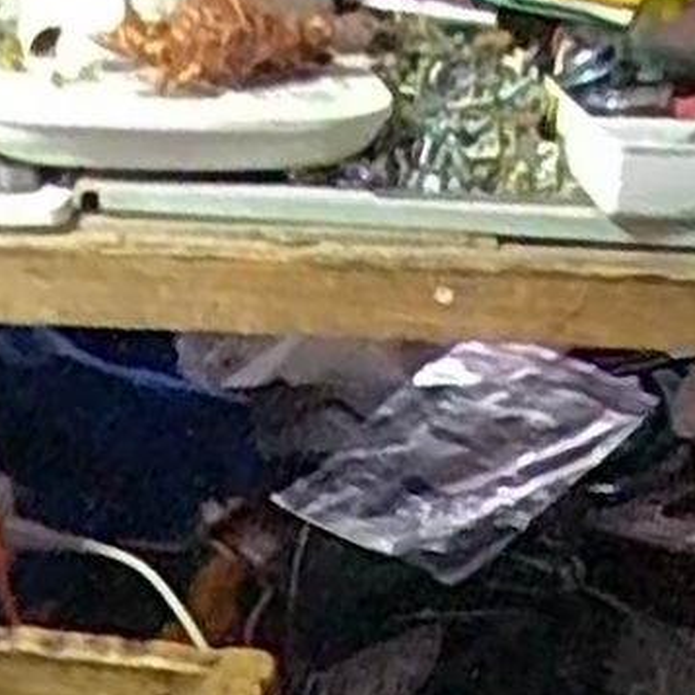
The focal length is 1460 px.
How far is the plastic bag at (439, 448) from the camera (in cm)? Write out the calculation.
Endpoints: (271, 499), (654, 399)
Real span ≈ 24.7 cm
Apparent span = √((654 - 271)² + (499 - 399)²) = 396 px
Depth = focal length × real span / apparent span = 1460 × 24.7 / 396 = 91.1 cm
